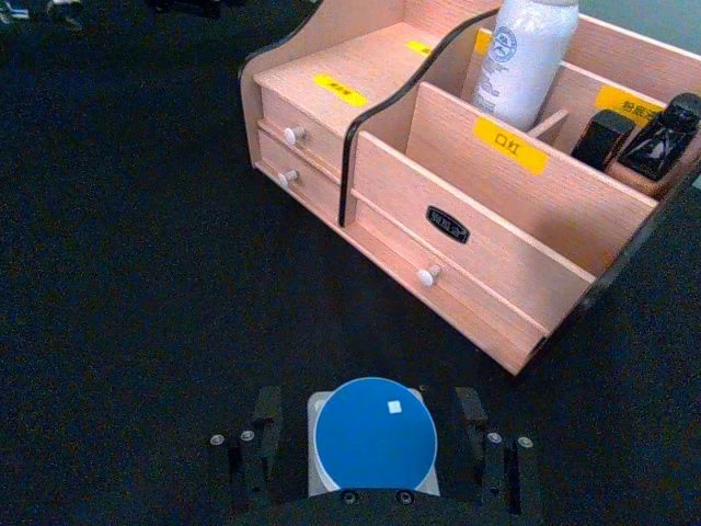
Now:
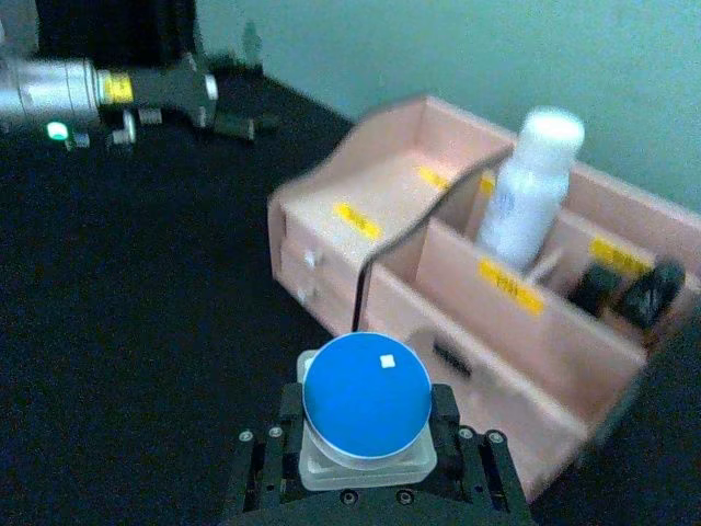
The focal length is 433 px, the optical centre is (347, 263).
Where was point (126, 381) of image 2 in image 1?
[99, 275]
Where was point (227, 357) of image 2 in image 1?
[207, 247]
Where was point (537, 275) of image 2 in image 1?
[539, 132]
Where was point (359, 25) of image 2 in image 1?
out of view
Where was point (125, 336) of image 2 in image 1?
[94, 231]
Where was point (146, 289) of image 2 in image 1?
[112, 184]
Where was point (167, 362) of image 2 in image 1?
[142, 254]
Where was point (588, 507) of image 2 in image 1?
[585, 370]
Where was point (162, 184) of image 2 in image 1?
[121, 76]
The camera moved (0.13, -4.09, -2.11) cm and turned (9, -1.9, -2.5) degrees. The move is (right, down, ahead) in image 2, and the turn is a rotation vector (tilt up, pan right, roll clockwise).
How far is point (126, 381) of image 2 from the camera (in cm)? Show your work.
Match in image 1: (99, 275)
Lens distortion: small
With the camera's turn undone = (99, 275) rotated by (-9, 1.9, 2.5) degrees = (112, 332)
Disparity in y = 332 - 381 = -49 px
Pixels from centre = 332 - 263 = 69 px
Depth = (focal length * move down - pixels from centre * move ahead) / disparity = (433 * (-4.09) - 69 * (-2.11)) / (-49) = (-1770.97 - (-145.59)) / (-49) = -1625.38 / (-49) = 33.2 cm
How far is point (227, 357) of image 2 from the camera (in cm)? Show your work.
Match in image 1: (207, 247)
Lens distortion: small
With the camera's turn undone = (207, 247) rotated by (-9, 1.9, 2.5) degrees = (221, 309)
Disparity in y = 309 - 357 = -48 px
Pixels from centre = 309 - 263 = 46 px
Depth = (focal length * move down - pixels from centre * move ahead) / disparity = (433 * (-4.09) - 46 * (-2.11)) / (-48) = (-1770.97 - (-97.06)) / (-48) = -1673.91 / (-48) = 34.9 cm
